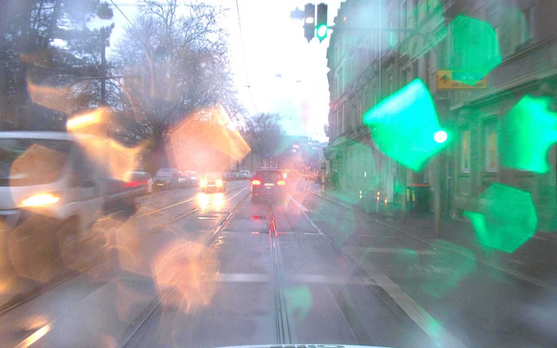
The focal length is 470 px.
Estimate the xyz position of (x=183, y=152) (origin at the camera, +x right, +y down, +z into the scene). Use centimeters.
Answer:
(-1426, -252, 6689)

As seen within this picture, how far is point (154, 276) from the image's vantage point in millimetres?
6844

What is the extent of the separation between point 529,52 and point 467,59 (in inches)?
205

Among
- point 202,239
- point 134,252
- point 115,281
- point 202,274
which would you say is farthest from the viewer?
point 202,239

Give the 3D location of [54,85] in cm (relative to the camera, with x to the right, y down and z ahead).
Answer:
(-1726, -619, 3535)

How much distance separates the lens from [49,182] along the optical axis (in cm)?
756

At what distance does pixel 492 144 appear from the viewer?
587 inches

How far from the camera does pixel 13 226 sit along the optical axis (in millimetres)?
7141

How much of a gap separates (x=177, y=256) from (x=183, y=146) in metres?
59.7

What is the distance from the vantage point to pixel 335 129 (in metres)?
47.7

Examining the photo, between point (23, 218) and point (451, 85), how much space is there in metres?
10.1

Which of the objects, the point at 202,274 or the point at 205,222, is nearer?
the point at 202,274

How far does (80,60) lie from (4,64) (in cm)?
871

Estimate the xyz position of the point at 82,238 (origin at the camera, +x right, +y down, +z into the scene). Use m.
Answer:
(-3.42, 1.09, 7.98)

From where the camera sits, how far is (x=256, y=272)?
7.20 metres

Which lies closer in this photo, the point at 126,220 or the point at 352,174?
the point at 126,220

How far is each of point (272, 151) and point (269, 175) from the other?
3.83 ft

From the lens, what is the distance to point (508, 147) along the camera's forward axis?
11.9 m

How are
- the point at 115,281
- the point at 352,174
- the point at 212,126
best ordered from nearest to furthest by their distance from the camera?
the point at 115,281, the point at 352,174, the point at 212,126

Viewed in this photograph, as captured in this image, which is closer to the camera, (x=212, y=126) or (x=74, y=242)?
(x=74, y=242)

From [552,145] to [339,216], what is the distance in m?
7.87

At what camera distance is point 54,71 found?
35.6 metres

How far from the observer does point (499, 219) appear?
13622 mm
